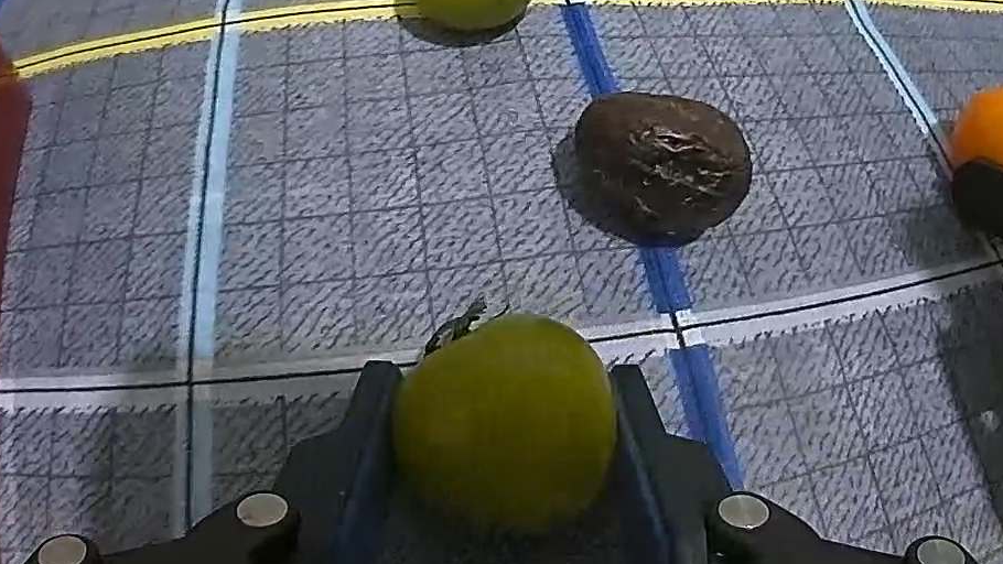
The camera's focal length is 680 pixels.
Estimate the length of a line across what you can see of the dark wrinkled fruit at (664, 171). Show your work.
Real span: about 3.9 cm
Endpoints: (570, 132), (741, 203)
Apparent span = sqrt((741 - 570)^2 + (203 - 132)^2) = 185 px
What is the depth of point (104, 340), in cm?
13.2
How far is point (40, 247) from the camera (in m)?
0.144
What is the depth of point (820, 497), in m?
0.119
